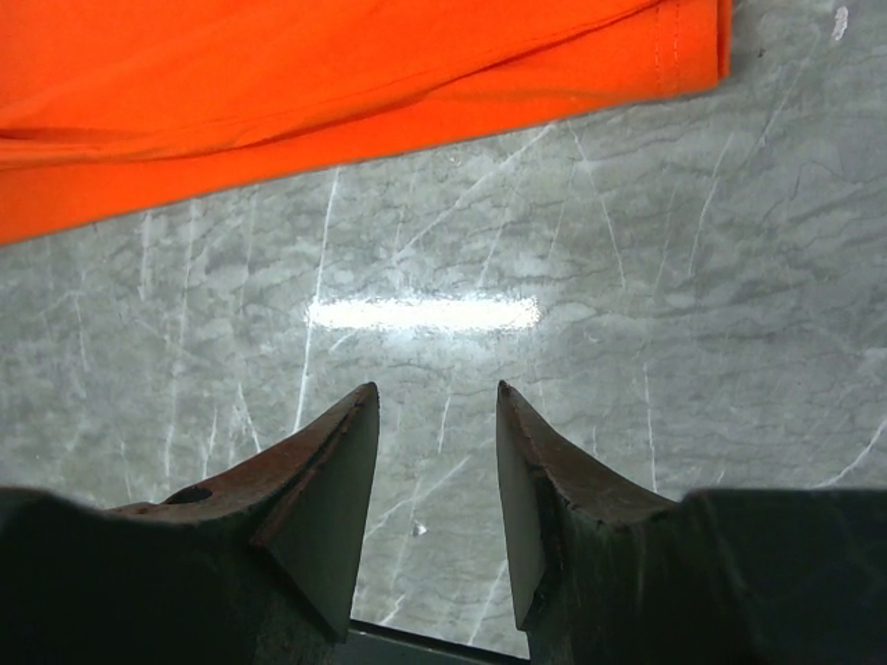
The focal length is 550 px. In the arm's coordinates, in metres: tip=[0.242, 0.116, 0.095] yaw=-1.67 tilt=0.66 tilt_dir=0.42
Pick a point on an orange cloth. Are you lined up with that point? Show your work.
Orange cloth: pixel (140, 103)
Where the gripper would land if lowered vertically: (518, 313)
Error right in the picture ≈ -0.180 m
Error up in the picture ≈ 0.087 m
Picture right, in the arm's axes = (cos(yaw), sin(yaw)) = (cos(-1.67), sin(-1.67)) = (-0.099, -0.995)
Picture up, in the arm's axes = (-sin(yaw), cos(yaw)) = (0.995, -0.099)
Move = error right · picture right + error up · picture up = -0.180 · (-0.099, -0.995) + 0.087 · (0.995, -0.099) = (0.104, 0.170) m
Goal = tip + move = (0.242, 0.116) + (0.104, 0.170) = (0.346, 0.286) m
Length of the move = √(0.104² + 0.170²) = 0.199 m
Lined up (within 0.02 m)? 0.199 ≥ 0.02, so no
